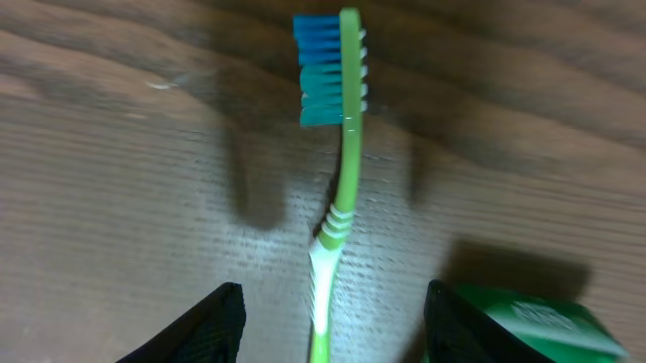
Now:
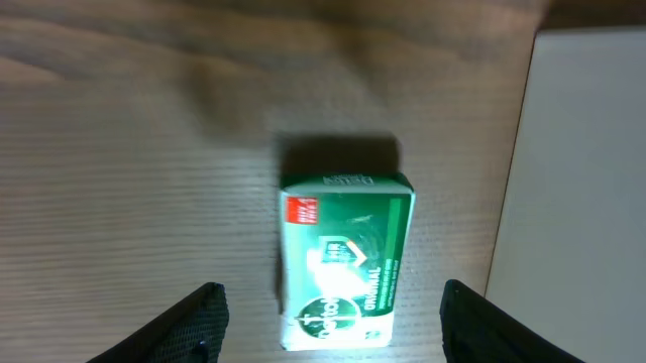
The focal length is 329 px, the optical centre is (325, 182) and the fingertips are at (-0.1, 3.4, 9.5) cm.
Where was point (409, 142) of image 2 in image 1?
[605, 273]
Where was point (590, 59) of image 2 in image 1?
out of view
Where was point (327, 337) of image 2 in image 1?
out of view
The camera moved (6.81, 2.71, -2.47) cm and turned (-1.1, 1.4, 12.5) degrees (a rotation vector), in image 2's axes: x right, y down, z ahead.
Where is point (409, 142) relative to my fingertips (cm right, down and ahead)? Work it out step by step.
In image 1: (605, 273)
Lens distortion: small
With the camera's turn undone = (605, 273) rotated by (1.1, -1.4, -12.5) degrees = (603, 204)
Shift in x = 603 - 409 = 194 px
Pixels from centre = 603 - 325 = 278 px
Depth = (focal length * move right - pixels from centre * move ahead) / shift = (329 * 6.81 - 278 * (-2.47)) / 194 = (2240.49 - (-686.66)) / 194 = 2927.15 / 194 = 15.1 cm
Right of the camera = (x - centre x) * depth / focal length = (409 - 325) * 15.1 / 329 = 3.9 cm
Down from the camera = (y - centre y) * depth / focal length = (142 - 182) * 15.1 / 329 = -1.8 cm
Offset = (right, down, depth) - fingertips = (3.9, -1.8, 15.1) - (-0.1, 3.4, 9.5) = (4.0, -5.2, 5.6) cm
Between the fingers? no
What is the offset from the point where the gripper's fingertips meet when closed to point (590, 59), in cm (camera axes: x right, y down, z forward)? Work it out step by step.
In image 1: out of view, so can't triangulate
Depth: about 11.3 cm
Right of the camera = (x - centre x) * depth / focal length = (590 - 325) * 11.3 / 329 = 9.1 cm
Down from the camera = (y - centre y) * depth / focal length = (59 - 182) * 11.3 / 329 = -4.2 cm
Offset = (right, down, depth) - fingertips = (9.1, -4.2, 11.3) - (-0.1, 3.4, 9.5) = (9.2, -7.6, 1.8) cm
Between the fingers? no
